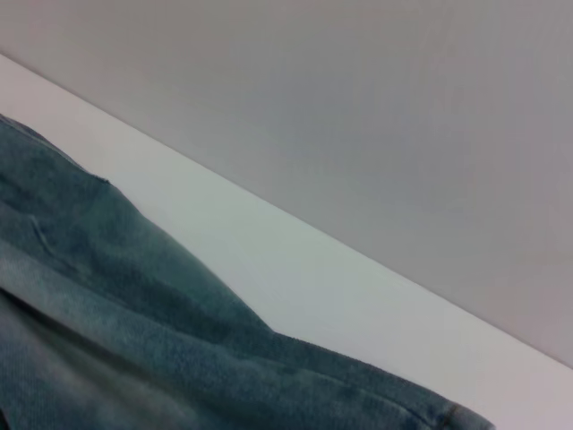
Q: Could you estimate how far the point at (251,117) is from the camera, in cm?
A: Roughly 40.0 cm from the viewpoint.
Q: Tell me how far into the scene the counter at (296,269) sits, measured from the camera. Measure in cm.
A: Close to 35.9 cm.
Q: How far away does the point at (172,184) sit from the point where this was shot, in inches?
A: I'd say 16.7 in.
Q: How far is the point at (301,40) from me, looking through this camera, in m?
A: Estimated at 0.349 m.
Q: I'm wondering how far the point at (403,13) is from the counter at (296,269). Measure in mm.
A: Roughly 168 mm.
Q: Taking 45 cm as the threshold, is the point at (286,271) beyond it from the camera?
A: No.
